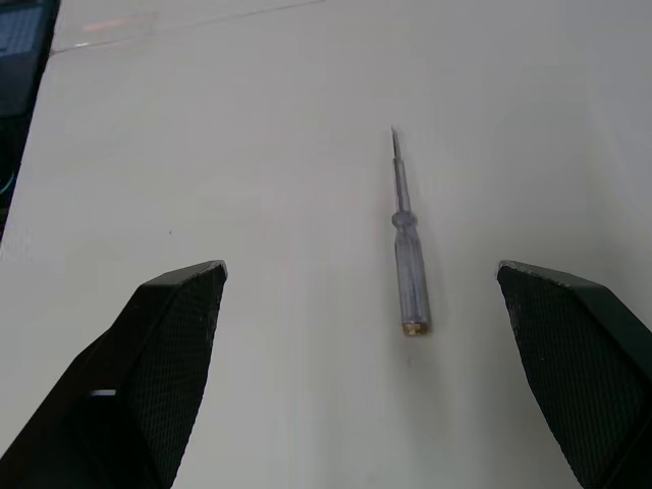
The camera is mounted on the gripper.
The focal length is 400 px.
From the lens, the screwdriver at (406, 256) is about 200mm away.
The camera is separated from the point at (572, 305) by 71mm.
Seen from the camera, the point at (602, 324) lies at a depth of 64mm.
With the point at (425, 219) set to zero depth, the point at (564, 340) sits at -139mm.
